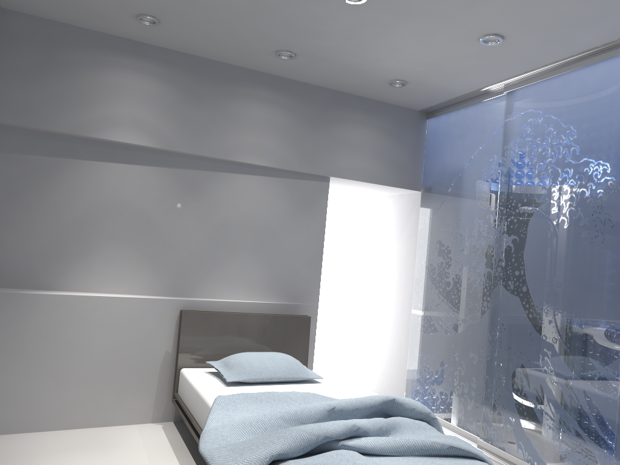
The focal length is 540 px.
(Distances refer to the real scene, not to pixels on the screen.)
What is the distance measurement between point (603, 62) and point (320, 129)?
213 cm

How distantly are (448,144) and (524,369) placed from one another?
2.01 m

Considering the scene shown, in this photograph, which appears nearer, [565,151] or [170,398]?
[565,151]

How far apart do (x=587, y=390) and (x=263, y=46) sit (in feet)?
10.1

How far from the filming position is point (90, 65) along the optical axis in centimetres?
378

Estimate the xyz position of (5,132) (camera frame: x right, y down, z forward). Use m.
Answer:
(-2.06, -0.68, 3.64)

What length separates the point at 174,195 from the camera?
13.4 feet

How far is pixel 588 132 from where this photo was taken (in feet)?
11.1

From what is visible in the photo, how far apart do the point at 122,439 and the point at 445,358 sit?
2.55 meters

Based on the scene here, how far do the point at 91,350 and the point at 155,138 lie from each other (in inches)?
61.6

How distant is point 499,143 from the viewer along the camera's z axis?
4.12 metres

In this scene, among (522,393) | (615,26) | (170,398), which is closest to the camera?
(615,26)

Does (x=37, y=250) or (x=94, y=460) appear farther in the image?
(x=37, y=250)

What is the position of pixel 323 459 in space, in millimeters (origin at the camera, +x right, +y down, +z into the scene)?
(53, 883, 2092)

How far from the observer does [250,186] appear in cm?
435

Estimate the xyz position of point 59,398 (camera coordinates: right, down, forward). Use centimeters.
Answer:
(-166, 110, 357)

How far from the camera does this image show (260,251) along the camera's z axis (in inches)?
172

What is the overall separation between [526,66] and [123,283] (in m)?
3.26

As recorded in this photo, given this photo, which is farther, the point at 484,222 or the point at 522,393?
the point at 484,222

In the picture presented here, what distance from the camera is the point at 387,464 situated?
2257mm

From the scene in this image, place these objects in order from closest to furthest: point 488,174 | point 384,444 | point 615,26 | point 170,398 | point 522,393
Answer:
point 384,444 < point 615,26 < point 522,393 < point 170,398 < point 488,174

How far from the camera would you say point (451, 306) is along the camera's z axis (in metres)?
4.44

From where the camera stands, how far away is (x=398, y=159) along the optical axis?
16.1 feet
